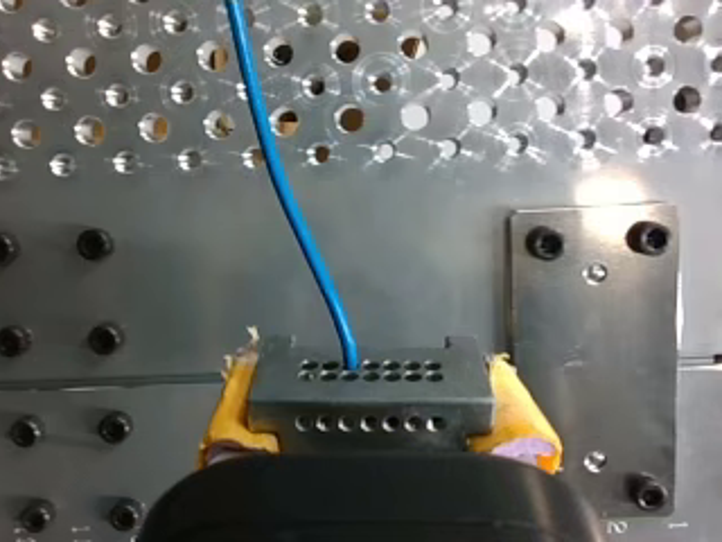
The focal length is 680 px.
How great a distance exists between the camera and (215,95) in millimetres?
208

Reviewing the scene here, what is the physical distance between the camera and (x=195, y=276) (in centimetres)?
21.6

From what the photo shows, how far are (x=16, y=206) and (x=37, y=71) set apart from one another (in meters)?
0.042

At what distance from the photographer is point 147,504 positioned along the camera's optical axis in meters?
0.227

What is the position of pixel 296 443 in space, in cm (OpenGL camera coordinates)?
(-1.1, -2.9, -11.4)

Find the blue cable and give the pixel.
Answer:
(289, 204)

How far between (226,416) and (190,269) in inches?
4.16

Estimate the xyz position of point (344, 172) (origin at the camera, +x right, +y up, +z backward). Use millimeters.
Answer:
(-5, 30, -210)

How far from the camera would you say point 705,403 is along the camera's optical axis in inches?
8.51

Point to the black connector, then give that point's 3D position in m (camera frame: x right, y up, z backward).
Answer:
(368, 391), at (0.001, -0.020, -0.114)

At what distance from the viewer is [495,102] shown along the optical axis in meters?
0.206

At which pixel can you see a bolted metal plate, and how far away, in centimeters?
(592,348), 21.2 centimeters

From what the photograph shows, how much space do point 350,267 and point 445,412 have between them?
0.107 m

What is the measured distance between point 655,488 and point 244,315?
141 millimetres

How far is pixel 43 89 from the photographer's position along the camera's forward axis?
0.687 ft

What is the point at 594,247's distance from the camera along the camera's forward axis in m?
0.207

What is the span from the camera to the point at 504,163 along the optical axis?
0.684 ft
